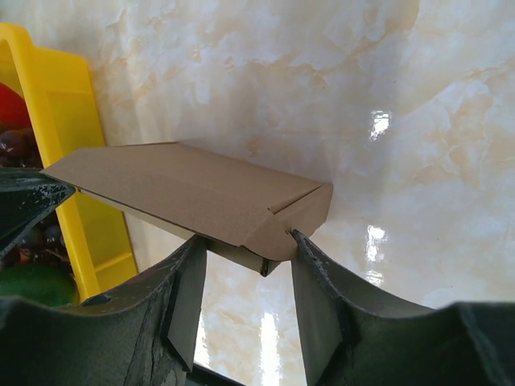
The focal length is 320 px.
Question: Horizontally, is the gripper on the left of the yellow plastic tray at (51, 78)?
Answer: no

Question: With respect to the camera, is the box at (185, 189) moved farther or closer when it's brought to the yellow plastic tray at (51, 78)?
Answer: farther

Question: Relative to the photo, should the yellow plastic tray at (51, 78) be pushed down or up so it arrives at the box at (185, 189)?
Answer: down

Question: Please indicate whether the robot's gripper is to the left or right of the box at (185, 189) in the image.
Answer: right

